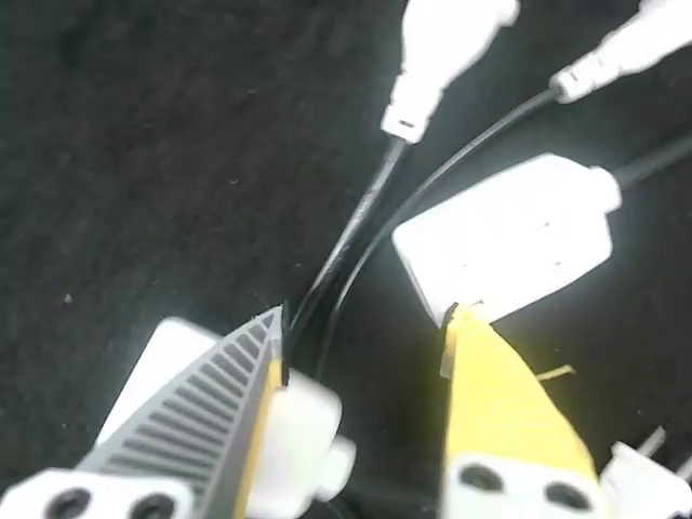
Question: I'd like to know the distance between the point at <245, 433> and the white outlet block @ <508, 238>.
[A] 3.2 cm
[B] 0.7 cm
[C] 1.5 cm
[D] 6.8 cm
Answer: D

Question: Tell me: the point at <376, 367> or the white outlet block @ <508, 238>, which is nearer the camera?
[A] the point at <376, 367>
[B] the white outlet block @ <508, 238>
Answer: B

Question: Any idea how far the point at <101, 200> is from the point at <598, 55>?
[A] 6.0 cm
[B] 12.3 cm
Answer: B

